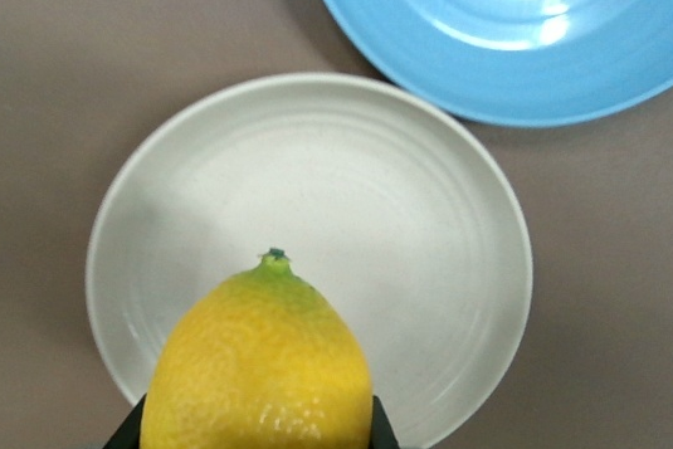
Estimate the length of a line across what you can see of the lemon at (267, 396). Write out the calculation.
True size ≈ 5.6 cm
Edges: (147, 396), (370, 396)
Apparent size = 370 - 147 = 223 px
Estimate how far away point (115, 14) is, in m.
0.20
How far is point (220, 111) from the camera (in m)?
0.19
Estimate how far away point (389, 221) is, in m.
0.22
